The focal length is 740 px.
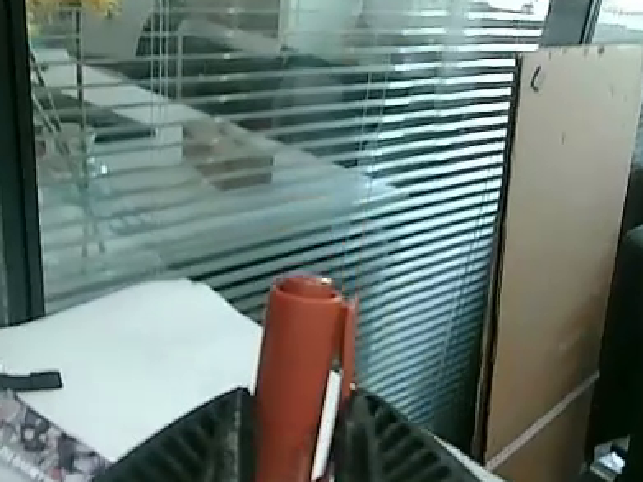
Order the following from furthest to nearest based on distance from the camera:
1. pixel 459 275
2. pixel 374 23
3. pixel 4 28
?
1. pixel 459 275
2. pixel 374 23
3. pixel 4 28

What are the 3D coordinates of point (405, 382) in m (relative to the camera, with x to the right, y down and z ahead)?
(0.132, 0.222, 1.152)

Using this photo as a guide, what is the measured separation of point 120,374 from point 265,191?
0.305 metres

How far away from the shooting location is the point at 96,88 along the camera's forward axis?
2.251 feet

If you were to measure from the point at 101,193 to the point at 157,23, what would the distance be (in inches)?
6.60

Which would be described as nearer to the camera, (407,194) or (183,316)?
(183,316)

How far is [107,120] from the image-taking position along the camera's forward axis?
705 mm

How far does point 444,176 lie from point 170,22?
477mm

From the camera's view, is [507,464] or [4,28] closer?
[4,28]

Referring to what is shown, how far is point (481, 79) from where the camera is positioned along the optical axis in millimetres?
1023

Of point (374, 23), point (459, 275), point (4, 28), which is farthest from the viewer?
point (459, 275)

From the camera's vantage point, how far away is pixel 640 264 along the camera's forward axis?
534 millimetres

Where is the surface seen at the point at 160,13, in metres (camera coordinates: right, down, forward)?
(-0.149, -0.208, 0.701)

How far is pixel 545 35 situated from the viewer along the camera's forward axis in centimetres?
106.7

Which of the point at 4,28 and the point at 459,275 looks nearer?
the point at 4,28

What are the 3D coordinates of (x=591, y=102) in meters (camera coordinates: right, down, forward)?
(0.392, -0.200, 1.099)

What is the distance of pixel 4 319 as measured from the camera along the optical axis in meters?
0.683

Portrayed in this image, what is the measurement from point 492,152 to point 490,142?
0.052ft

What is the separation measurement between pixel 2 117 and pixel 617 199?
990 millimetres

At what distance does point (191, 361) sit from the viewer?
0.663 m

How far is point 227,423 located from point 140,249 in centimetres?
68.1

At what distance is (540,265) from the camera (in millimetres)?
1130

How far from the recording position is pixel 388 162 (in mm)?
973
